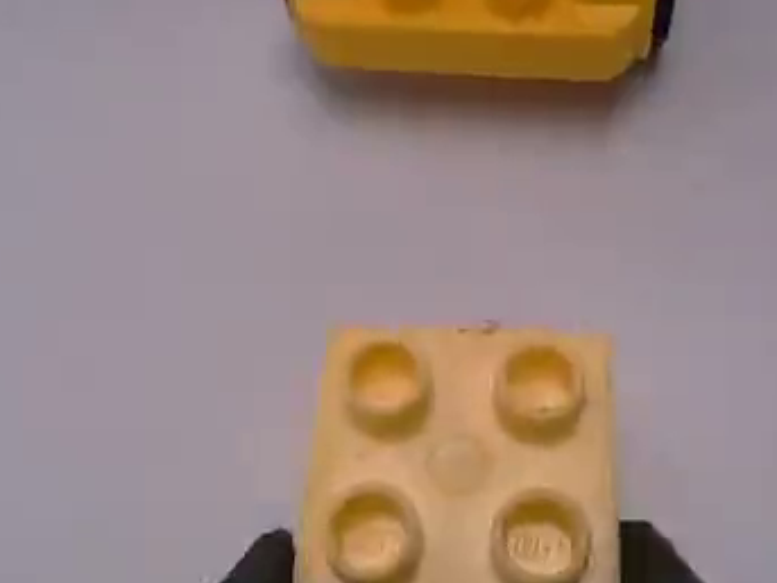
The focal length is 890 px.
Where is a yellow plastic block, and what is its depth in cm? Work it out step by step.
Pixel: (458, 575)
Edge pixels: (297, 559), (617, 559)
Size in pixels = 617 - 297 = 320 px
Physical size ~ 3.1 cm
Distance = focal length * physical size / size in pixels = 890 * 3.1 / 320 = 8.6 cm
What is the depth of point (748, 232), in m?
0.127
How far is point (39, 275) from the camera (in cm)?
13.3
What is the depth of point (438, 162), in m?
0.139
